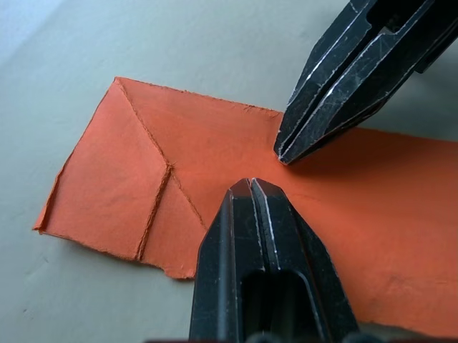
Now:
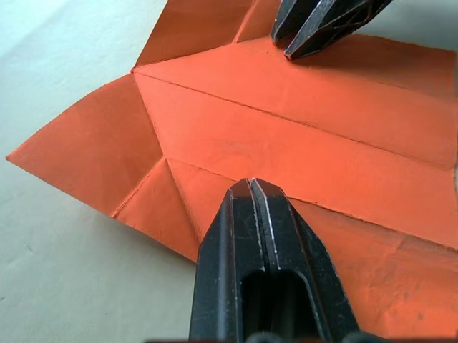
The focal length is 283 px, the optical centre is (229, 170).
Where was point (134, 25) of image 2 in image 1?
[130, 26]
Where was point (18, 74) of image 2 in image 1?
[19, 84]
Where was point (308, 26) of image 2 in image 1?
moved
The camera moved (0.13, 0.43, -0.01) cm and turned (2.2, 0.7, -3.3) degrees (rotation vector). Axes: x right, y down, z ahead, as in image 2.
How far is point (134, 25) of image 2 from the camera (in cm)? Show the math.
Same point in image 1: (130, 26)
Lens distortion: small
Without the rotation = (130, 26) rotated by (-2.2, -0.7, 3.3) degrees = (136, 33)
Shift in y = 33 - 25 = 8 px, too small to triangulate
Estimated depth ≈ 14.9 cm
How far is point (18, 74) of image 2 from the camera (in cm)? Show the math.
Same point in image 1: (19, 84)
Lens distortion: small
Without the rotation = (19, 84) rotated by (-2.2, -0.7, 3.3) degrees = (21, 83)
Shift in y = 83 - 74 = 9 px, too small to triangulate
Estimated depth ≈ 13.2 cm
